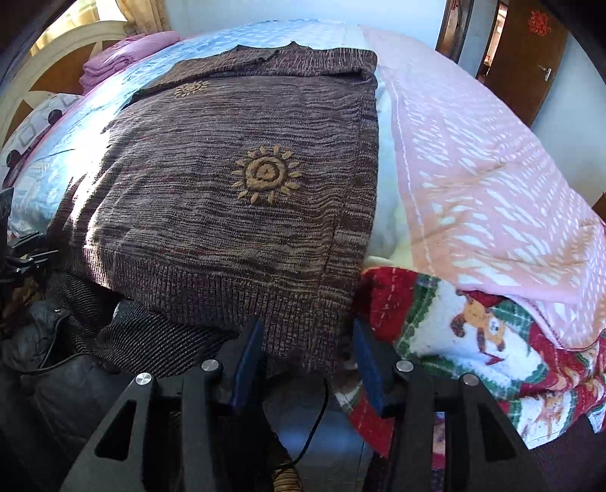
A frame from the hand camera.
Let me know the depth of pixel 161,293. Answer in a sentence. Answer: It's about 5.8 inches away.
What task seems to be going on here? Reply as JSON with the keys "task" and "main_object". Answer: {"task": "laying out or folding a garment on a bed", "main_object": "brown knitted garment"}
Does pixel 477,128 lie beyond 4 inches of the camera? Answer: Yes.
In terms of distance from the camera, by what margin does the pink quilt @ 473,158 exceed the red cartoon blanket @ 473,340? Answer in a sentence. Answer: Depth difference is 4.0 inches.
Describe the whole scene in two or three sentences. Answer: A brown knitted garment with sun-like spiral designs is spread out on a bed covered in pale blue and pink bedding. Two dark robot grippers reach in from the bottom of the view, near a red, white and green cloth with a cartoon animal on it and some dark clothing. Behind the bed are a light-coloured wall and a brown door with a red decoration.
